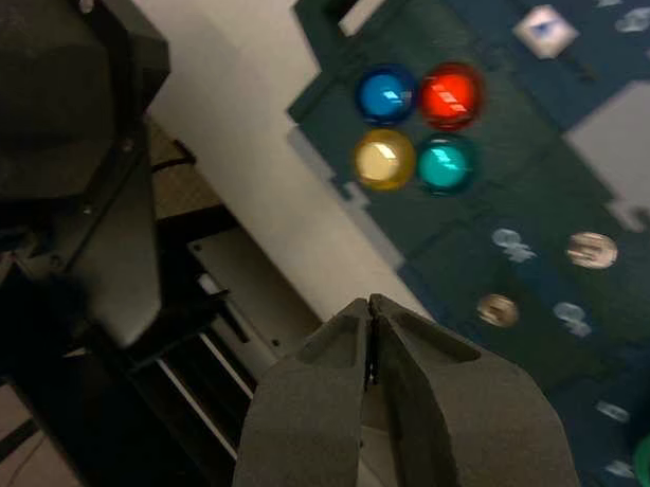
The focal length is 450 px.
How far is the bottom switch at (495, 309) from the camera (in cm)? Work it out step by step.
True size ≈ 2.1 cm
Opposite edges: (479, 301), (517, 320)
Size in the image = √((517 - 479)² + (320 - 301)²) = 42 px
Distance = focal length × true size / size in the image = 450 × 2.1 / 42 = 22.5 cm
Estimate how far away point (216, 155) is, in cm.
39.5
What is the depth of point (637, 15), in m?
0.19
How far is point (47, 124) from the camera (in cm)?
23.5
